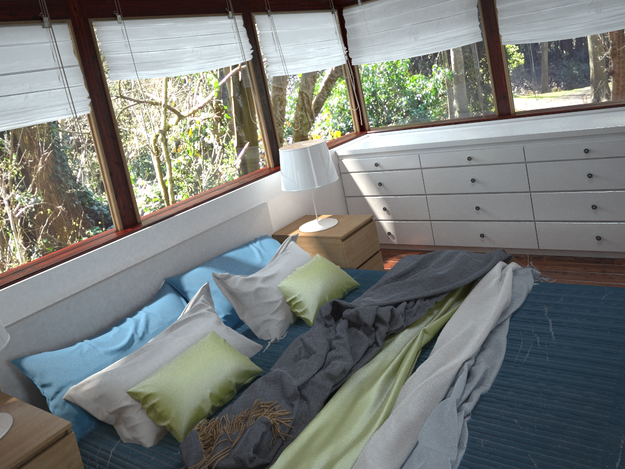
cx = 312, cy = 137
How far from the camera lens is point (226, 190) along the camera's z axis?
11.6ft

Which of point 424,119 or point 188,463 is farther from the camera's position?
point 424,119

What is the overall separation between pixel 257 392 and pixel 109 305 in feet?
3.49

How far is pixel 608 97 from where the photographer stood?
3.92 m

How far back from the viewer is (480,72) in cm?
442

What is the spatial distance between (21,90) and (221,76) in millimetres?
1401

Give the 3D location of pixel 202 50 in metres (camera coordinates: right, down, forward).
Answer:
(-0.74, -0.58, 3.56)

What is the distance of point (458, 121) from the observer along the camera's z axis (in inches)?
179

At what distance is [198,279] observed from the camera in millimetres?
2975

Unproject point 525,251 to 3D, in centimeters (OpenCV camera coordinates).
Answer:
(153, 82, 382)

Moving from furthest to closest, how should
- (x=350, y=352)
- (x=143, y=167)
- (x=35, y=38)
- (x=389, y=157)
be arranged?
1. (x=389, y=157)
2. (x=143, y=167)
3. (x=35, y=38)
4. (x=350, y=352)

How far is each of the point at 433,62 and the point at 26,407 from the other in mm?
3758

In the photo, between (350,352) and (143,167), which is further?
(143,167)

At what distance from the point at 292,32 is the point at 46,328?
2.82 metres

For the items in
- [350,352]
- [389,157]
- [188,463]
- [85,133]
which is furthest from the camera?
[389,157]

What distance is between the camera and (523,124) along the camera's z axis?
399 centimetres

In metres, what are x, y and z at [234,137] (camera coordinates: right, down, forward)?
(-0.56, -0.01, 3.79)

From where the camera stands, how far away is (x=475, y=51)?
4.40 m

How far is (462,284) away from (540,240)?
4.53 feet

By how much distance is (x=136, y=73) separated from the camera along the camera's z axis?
3130 millimetres

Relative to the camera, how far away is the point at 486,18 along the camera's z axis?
429 cm

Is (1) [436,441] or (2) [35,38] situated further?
(2) [35,38]

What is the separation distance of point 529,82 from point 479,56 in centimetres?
45
